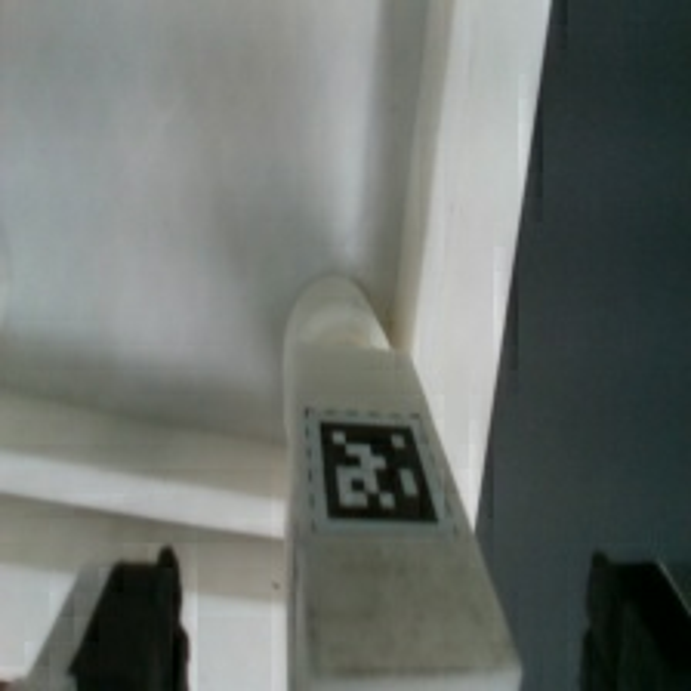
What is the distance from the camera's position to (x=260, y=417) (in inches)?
6.52

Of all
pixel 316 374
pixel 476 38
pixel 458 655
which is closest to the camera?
pixel 458 655

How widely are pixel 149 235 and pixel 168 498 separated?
0.161 ft

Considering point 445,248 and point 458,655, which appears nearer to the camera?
point 458,655

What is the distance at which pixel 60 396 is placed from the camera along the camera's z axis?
0.15 metres

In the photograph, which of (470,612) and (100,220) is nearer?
(470,612)

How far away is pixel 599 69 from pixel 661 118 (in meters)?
0.03

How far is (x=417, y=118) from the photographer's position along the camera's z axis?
0.524 feet

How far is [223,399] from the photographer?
163mm

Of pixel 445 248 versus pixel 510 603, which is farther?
pixel 510 603

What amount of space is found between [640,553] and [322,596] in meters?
0.18

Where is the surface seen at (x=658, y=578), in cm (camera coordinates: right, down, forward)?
(5.0, 2.2, 7.9)

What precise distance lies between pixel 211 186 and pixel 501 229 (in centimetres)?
8.9

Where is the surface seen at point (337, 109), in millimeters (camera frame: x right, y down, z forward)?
(-4, -42, 157)

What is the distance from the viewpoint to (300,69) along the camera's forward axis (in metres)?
0.15

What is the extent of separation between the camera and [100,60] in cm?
14.4

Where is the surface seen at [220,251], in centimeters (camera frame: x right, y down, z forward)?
(-4.2, -1.6, 15.6)

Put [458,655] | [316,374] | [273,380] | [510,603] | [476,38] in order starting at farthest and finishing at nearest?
[510,603] > [273,380] > [476,38] > [316,374] > [458,655]

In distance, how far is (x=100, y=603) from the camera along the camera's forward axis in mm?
74

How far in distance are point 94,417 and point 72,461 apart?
0.084 feet

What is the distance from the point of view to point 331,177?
15.9cm

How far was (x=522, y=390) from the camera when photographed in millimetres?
182

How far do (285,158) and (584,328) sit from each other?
0.12 metres
